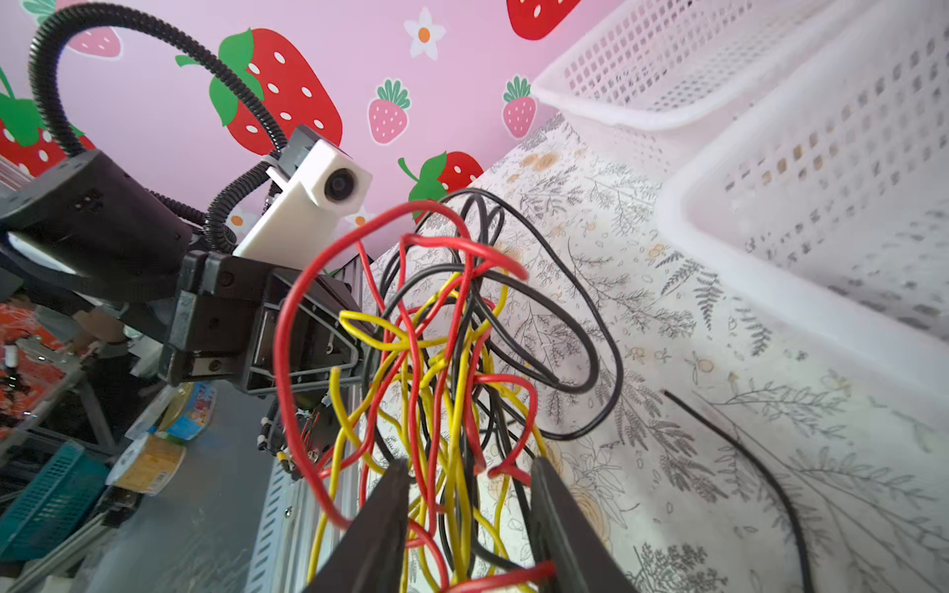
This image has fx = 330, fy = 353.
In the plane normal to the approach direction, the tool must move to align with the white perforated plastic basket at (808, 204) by 206 millimetres right and 40 millimetres up.
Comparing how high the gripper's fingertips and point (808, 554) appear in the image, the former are higher.
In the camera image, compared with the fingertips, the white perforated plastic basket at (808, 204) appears higher.
